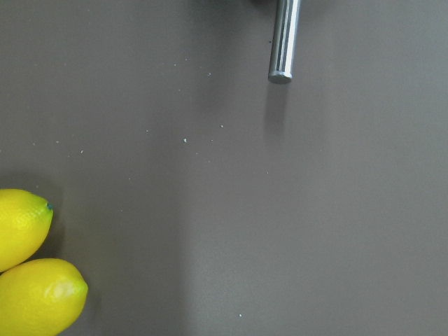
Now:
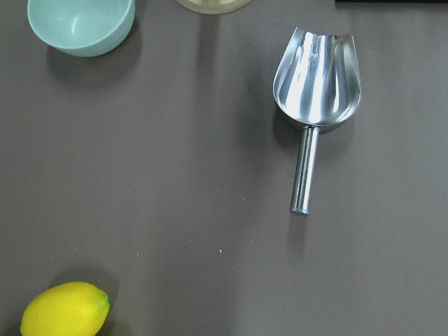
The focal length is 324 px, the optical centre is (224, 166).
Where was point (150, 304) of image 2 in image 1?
[104, 208]
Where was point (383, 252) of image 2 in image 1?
[375, 127]
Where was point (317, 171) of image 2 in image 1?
[299, 34]
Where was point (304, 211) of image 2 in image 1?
[287, 74]
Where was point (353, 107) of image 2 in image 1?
out of view
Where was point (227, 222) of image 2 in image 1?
[190, 104]
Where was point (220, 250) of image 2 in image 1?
[185, 140]
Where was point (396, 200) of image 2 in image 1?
[392, 65]
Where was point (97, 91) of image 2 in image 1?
out of view
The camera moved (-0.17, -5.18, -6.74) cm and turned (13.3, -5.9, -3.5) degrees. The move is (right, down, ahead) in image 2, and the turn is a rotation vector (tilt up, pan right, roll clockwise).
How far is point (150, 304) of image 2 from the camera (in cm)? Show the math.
Match in image 1: (104, 208)
Lens distortion: small
Without the rotation = (104, 208) rotated by (-13.3, 5.9, 3.5) degrees = (131, 279)
Shift in y = 279 - 304 = -25 px
Pixels from centre = 279 - 166 = 113 px
Depth = (focal length * move down - pixels from centre * move ahead) / shift = (324 * (-5.18) - 113 * (-6.74)) / (-25) = (-1678.32 - (-761.62)) / (-25) = -916.7 / (-25) = 36.7 cm
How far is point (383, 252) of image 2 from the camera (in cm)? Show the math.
Match in image 1: (375, 127)
Lens distortion: small
Without the rotation = (375, 127) rotated by (-13.3, 5.9, 3.5) degrees = (418, 213)
Shift in y = 213 - 252 = -39 px
Pixels from centre = 213 - 166 = 47 px
Depth = (focal length * move down - pixels from centre * move ahead) / shift = (324 * (-5.18) - 47 * (-6.74)) / (-39) = (-1678.32 - (-316.78)) / (-39) = -1361.54 / (-39) = 34.9 cm
